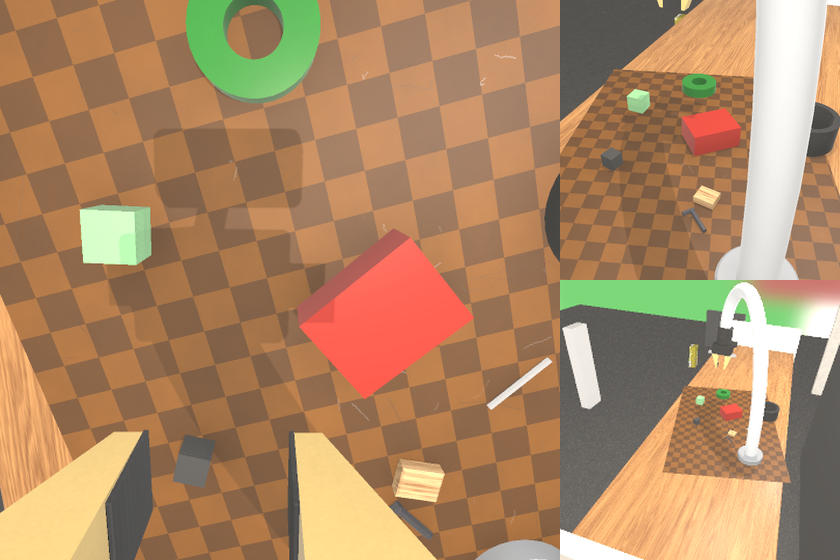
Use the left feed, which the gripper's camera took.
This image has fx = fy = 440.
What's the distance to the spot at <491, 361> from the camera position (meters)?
Approx. 0.298m
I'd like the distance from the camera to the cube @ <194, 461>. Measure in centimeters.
Approx. 29.2cm
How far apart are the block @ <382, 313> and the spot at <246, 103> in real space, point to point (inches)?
Approx. 5.8in
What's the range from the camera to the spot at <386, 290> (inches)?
Approx. 9.7in
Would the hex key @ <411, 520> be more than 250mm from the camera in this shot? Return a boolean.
True
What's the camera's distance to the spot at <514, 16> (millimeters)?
Approx. 245mm
